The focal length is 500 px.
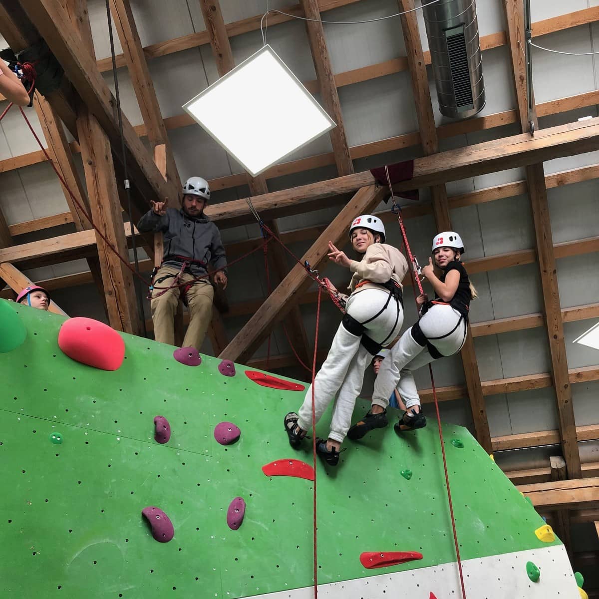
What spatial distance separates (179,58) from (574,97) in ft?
9.90

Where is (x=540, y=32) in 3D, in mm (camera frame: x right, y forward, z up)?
(1734, 3584, 1917)

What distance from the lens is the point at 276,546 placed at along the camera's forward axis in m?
1.94

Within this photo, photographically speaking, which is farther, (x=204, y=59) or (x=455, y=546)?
(x=204, y=59)

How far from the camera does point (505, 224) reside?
13.6ft

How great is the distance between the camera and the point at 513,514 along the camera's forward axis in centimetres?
251

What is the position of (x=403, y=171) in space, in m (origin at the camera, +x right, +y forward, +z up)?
(0.75, 3.62, 0.93)

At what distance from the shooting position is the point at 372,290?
7.80 feet

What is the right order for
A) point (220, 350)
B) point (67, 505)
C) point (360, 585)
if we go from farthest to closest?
point (220, 350) → point (360, 585) → point (67, 505)

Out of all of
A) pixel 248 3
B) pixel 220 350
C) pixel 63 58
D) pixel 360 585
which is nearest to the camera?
pixel 360 585

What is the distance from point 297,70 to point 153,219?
1673 millimetres

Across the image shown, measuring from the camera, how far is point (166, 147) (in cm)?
389

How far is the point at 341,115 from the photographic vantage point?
3.90 metres

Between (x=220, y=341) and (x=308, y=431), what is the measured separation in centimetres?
223

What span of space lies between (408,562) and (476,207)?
2913 mm

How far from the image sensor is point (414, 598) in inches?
81.6

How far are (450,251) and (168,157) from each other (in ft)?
7.81

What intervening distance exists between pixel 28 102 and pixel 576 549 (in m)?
6.26

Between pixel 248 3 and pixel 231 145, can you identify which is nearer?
pixel 231 145

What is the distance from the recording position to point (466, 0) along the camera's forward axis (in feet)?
9.53

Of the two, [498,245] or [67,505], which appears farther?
[498,245]

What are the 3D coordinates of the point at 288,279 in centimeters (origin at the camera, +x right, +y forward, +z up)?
(-8, 354, 14)

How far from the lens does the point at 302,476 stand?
2227 mm
